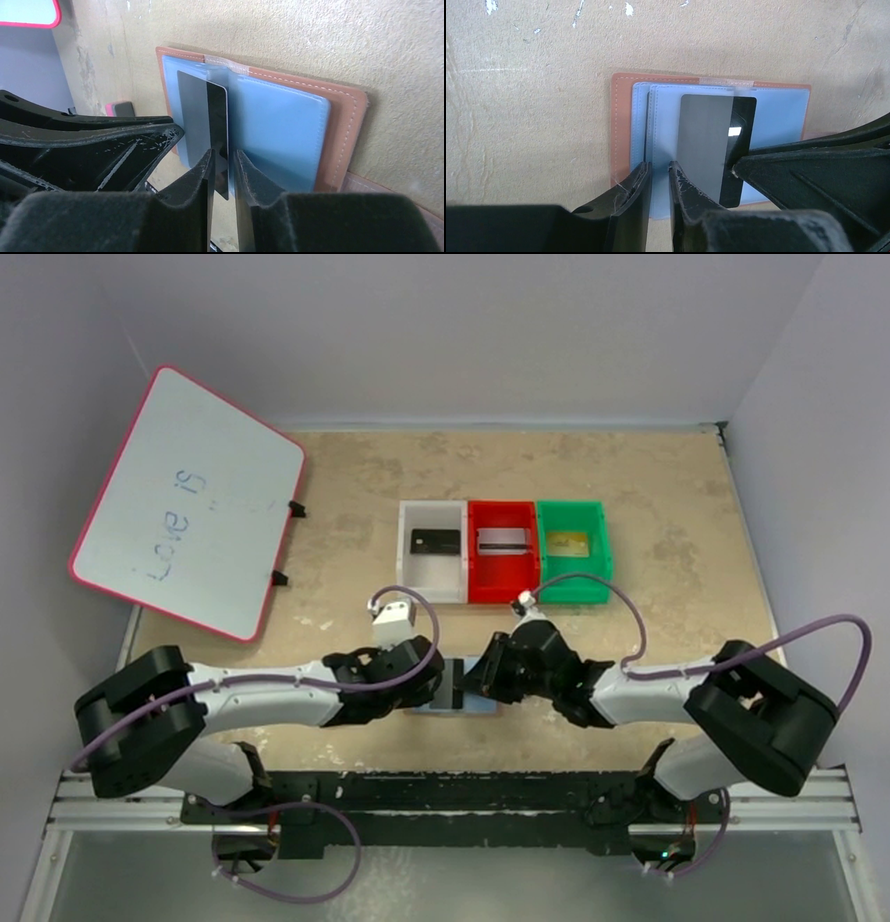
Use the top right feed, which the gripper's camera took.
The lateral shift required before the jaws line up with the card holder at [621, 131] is 1.0in to the left.
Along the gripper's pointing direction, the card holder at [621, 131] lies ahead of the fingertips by 0.6in.
